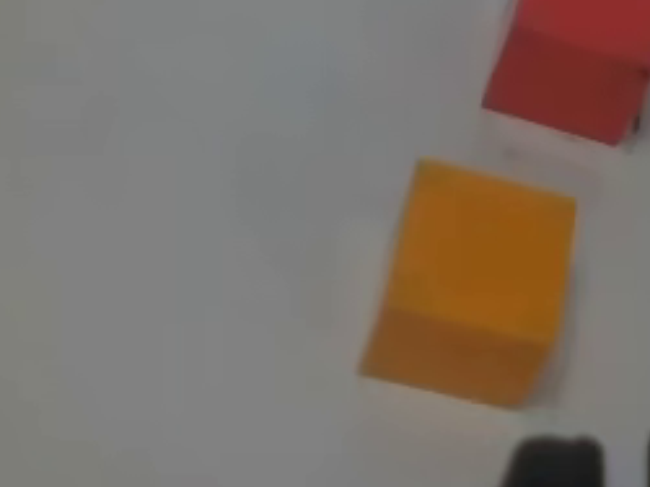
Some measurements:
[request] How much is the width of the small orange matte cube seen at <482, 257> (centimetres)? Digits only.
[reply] 4.0
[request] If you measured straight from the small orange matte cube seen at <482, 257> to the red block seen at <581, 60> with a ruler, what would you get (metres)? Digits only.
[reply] 0.071
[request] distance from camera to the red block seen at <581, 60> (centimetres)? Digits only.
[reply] 40.5
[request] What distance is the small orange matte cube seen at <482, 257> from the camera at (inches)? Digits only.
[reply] 14.0
